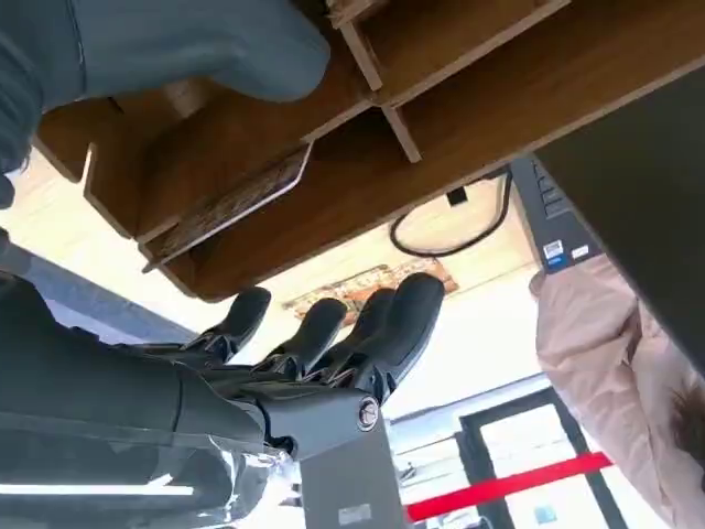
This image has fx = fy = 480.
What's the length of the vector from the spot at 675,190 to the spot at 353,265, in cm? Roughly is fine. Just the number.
28
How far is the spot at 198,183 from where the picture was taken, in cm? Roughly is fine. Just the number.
16
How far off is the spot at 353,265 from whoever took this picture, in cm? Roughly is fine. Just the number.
42
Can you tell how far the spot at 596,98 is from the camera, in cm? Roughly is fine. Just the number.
14
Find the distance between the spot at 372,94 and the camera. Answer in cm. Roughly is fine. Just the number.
14
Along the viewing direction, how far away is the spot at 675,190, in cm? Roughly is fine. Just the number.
16
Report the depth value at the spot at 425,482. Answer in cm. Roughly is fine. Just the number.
336
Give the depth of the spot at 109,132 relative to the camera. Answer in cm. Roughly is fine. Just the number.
17
